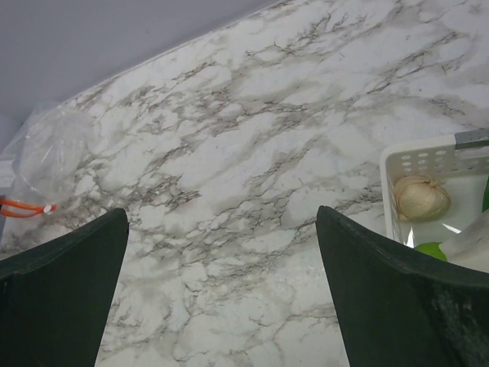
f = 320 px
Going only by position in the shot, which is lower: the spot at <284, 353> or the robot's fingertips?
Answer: In the shot, the spot at <284, 353> appears lower than the robot's fingertips.
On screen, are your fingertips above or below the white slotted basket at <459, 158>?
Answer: The fingertips appear below the white slotted basket at <459, 158> in the frame.
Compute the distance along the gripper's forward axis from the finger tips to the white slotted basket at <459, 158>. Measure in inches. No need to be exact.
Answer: I'd say 5 in.
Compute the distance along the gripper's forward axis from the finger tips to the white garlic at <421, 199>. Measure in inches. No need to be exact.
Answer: I'd say 4 in.
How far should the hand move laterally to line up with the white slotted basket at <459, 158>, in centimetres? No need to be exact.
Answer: It's 22 cm to the right.
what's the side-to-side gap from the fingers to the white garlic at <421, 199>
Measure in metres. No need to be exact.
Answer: Maybe 0.19 m to the right.
